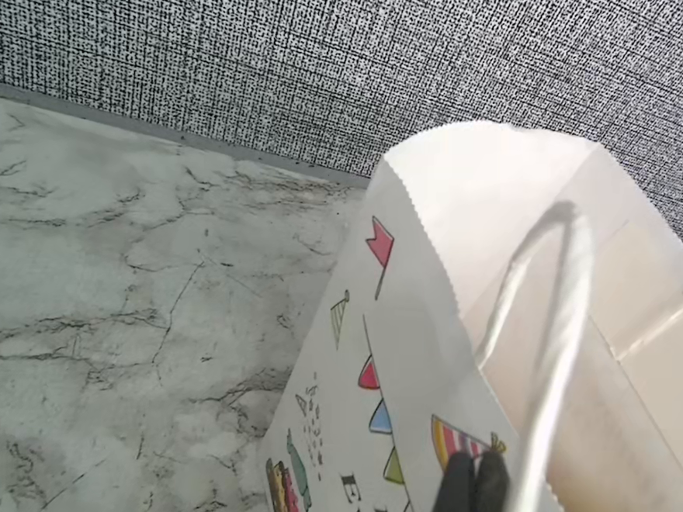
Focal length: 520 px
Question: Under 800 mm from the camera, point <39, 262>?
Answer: Yes.

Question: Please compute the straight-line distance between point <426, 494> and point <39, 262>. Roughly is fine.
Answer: 350 mm.

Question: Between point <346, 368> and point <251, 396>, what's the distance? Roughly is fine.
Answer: 213 mm.

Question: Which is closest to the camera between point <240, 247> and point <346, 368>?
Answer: Point <346, 368>.

